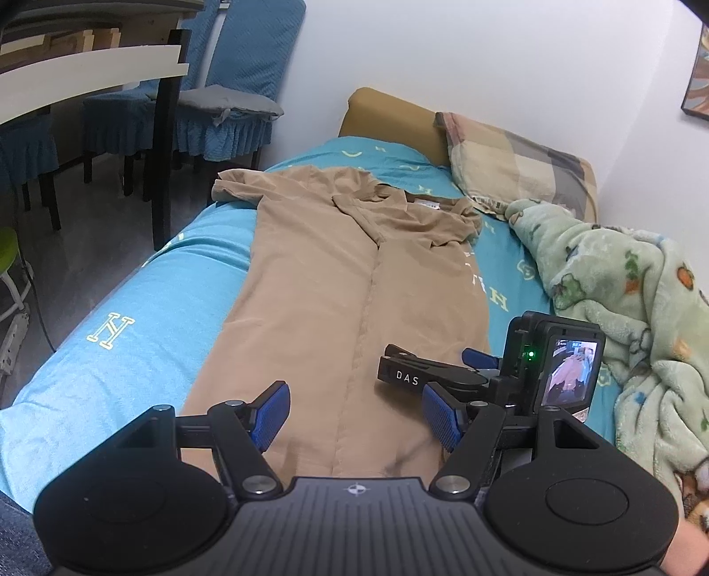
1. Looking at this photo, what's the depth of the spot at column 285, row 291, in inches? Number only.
13.4
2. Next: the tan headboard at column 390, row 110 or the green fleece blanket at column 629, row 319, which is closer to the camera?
green fleece blanket
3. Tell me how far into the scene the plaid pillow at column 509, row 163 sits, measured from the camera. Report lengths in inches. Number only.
36.5
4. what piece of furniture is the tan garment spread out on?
bed
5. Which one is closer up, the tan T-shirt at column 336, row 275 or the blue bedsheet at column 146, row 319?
blue bedsheet
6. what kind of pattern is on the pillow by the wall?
it has a plaid pattern of large checks.
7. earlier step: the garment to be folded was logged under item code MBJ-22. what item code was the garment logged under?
the garment was logged under item code MBJ-22.
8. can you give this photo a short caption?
a robot gripper hovers over a tan garment laid out on a blue sheet.
